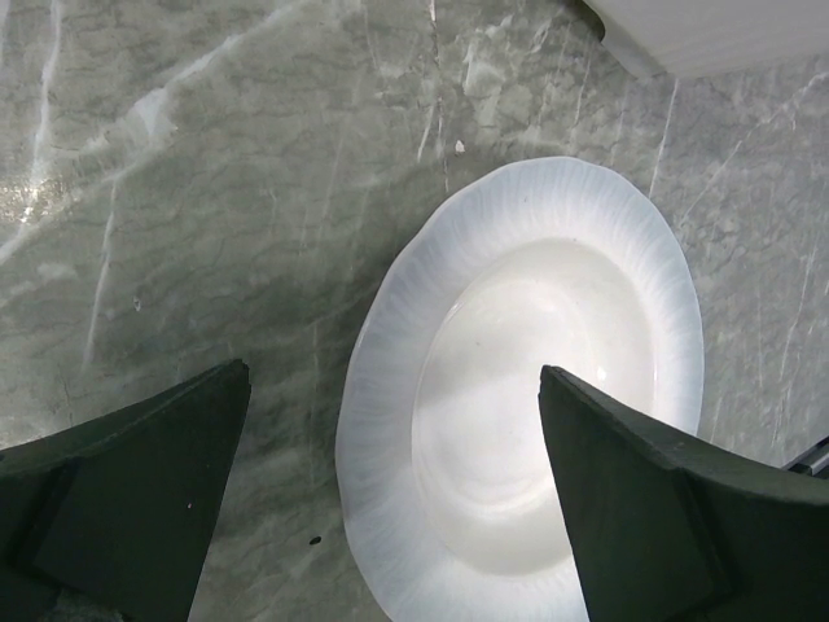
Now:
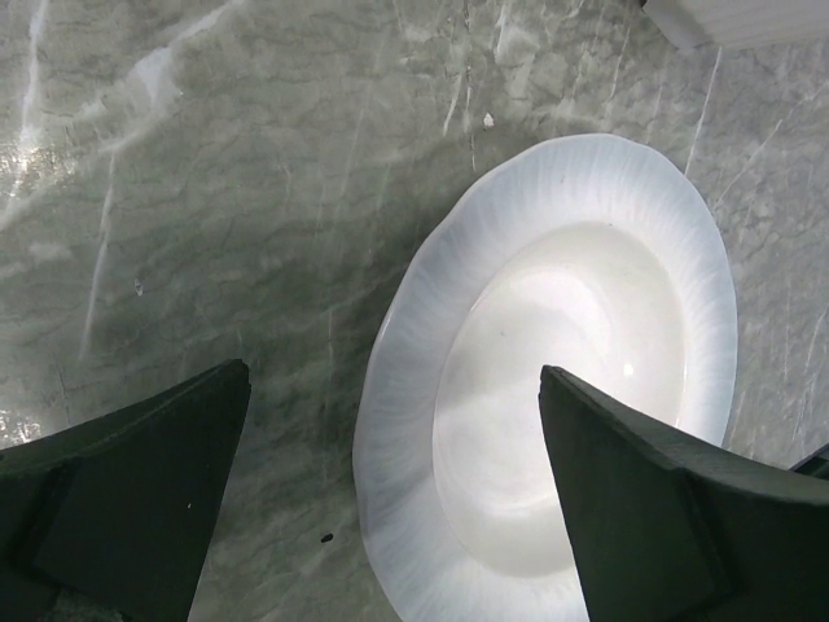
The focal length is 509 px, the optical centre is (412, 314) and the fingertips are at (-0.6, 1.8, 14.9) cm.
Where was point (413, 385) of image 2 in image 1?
[392, 389]
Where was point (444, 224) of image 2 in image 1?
[417, 239]
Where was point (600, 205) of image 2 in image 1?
[564, 222]
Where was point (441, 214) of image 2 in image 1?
[415, 231]
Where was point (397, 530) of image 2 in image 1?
[379, 526]
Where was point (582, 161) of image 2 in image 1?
[544, 182]
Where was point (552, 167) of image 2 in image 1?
[517, 188]
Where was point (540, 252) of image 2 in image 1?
[510, 266]
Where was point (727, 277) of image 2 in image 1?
[690, 287]
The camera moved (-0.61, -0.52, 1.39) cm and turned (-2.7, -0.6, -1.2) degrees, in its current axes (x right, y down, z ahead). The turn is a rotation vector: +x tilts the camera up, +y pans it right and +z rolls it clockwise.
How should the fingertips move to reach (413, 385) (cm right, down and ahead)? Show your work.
Same point in image 1: (392, 389)
Lens distortion: small
Corrected for the turn = (392, 389) rotated by (2.7, 0.6, 1.2) degrees = (396, 364)
Shift in y = 364 - 385 = -21 px
Pixels from centre = 364 - 314 = 50 px
Depth = (focal length × move down - pixels from centre × move ahead) / shift = (509 × (-0.52) - 50 × 1.39) / (-21) = (-264.68 - 69.5) / (-21) = -334.18 / (-21) = 15.9 cm
Right of the camera = (x - centre x) × depth / focal length = (413 - 412) × 15.9 / 509 = 0.0 cm
Down from the camera = (y - centre y) × depth / focal length = (385 - 314) × 15.9 / 509 = 2.2 cm
From the fingertips = (right, down, depth) - fingertips = (0.0, 2.2, 15.9) - (-0.6, 1.8, 14.9) = (0.6, 0.4, 1.0) cm
Is that point where the fingertips would close? maybe
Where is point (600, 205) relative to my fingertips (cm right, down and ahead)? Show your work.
Same point in image 1: (564, 222)
Lens distortion: small
Corrected for the turn = (564, 222) rotated by (2.7, 0.6, 1.2) degrees = (573, 200)
Shift in x = 573 - 600 = -27 px
Pixels from centre = 573 - 412 = 161 px
Depth = (focal length × move right - pixels from centre × move ahead) / shift = (509 × (-0.61) - 161 × 1.39) / (-27) = (-310.49 - 223.79) / (-27) = -534.28 / (-27) = 19.8 cm
Right of the camera = (x - centre x) × depth / focal length = (600 - 412) × 19.8 / 509 = 7.3 cm
Down from the camera = (y - centre y) × depth / focal length = (205 - 314) × 19.8 / 509 = -4.2 cm
From the fingertips = (right, down, depth) - fingertips = (7.3, -4.2, 19.8) - (-0.6, 1.8, 14.9) = (7.9, -6.0, 4.9) cm
Is that point where the fingertips would close? no
